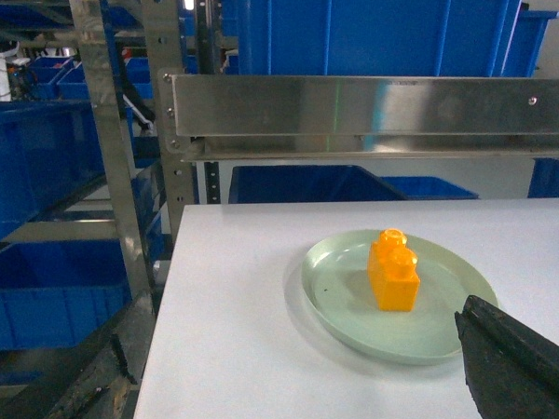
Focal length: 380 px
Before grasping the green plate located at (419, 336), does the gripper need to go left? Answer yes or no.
no
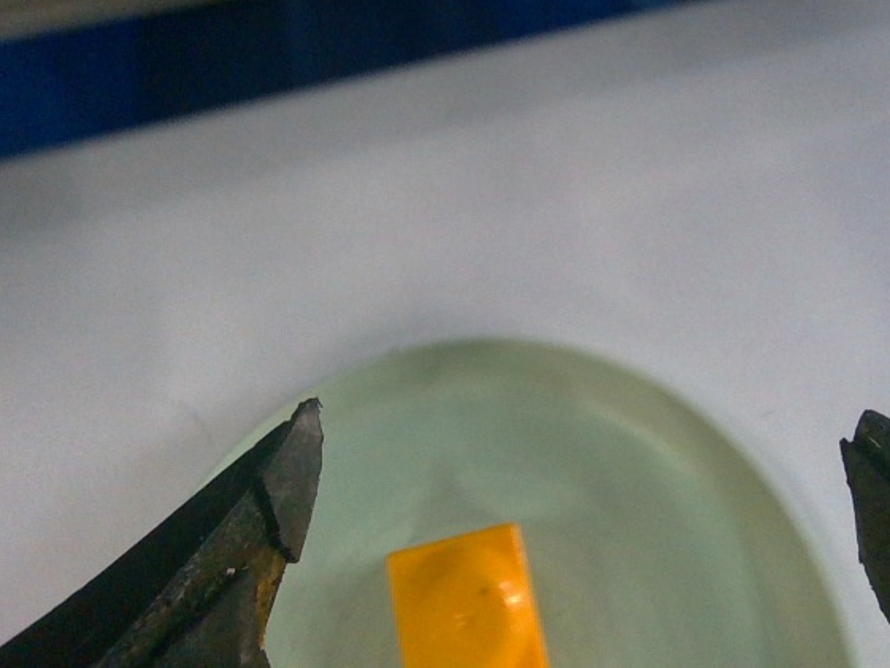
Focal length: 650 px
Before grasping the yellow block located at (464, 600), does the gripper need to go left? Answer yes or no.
yes
